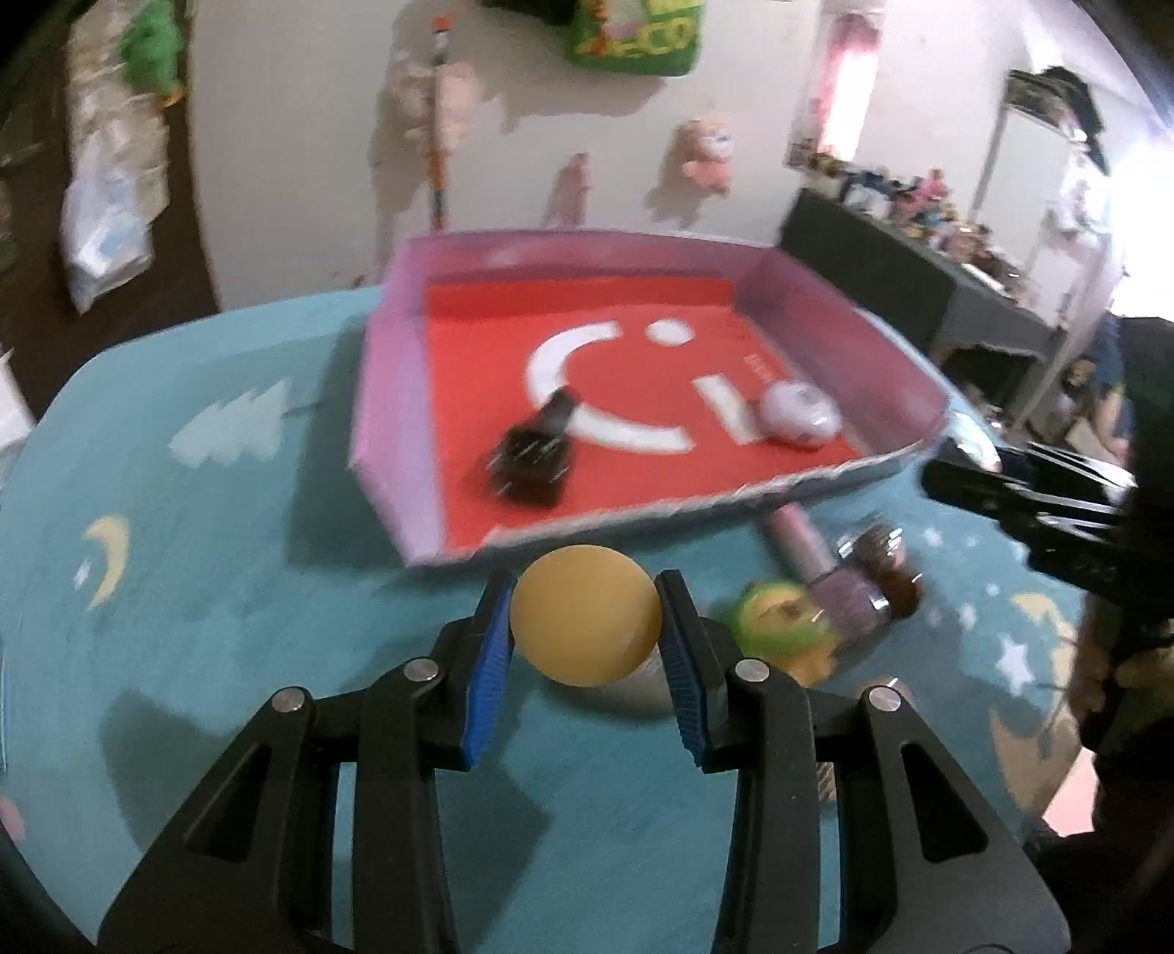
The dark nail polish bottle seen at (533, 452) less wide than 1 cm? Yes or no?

No

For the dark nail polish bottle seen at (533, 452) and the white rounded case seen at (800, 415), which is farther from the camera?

The white rounded case

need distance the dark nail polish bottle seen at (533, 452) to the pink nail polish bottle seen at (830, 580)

14 cm

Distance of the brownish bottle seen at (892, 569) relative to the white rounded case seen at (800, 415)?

11 cm

